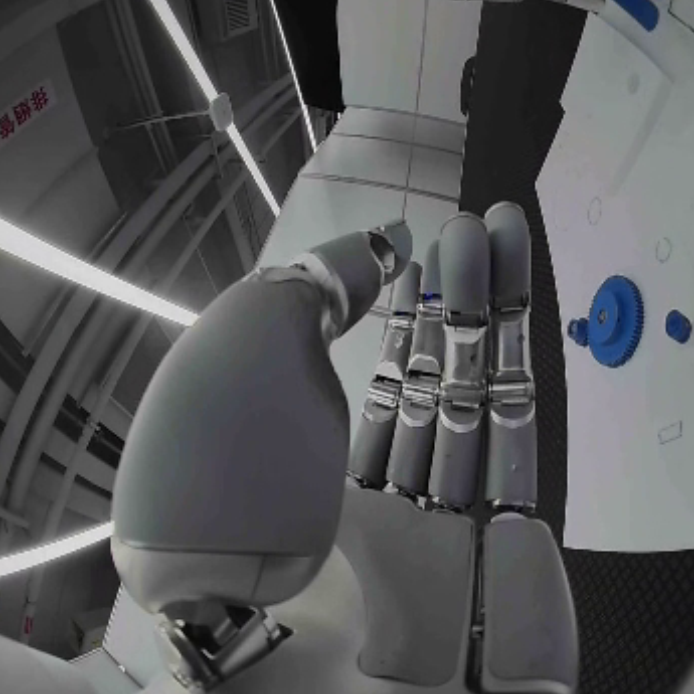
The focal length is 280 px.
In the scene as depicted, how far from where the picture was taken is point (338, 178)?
1.901 m

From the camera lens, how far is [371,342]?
1.202m

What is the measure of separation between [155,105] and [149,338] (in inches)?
71.88

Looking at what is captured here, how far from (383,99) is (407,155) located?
46.5 cm

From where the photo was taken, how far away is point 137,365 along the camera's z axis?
1.948 meters

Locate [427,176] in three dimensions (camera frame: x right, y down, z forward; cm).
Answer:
(61.9, -102.5, 185.4)

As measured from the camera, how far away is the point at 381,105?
5.279 feet

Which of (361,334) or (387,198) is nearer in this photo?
(361,334)

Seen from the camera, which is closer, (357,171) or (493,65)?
(493,65)

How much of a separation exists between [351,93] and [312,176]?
0.582 meters

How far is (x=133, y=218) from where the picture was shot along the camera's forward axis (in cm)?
148.3

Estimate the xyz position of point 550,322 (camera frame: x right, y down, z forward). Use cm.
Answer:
(24.5, -2.0, 27.8)

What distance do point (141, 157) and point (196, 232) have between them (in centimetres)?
84.3

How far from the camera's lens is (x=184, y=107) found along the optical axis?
200.0 cm

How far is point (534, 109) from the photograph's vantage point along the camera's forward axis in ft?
1.087

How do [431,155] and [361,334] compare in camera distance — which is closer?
[361,334]

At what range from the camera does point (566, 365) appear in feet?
0.775

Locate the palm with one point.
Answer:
[429, 449]
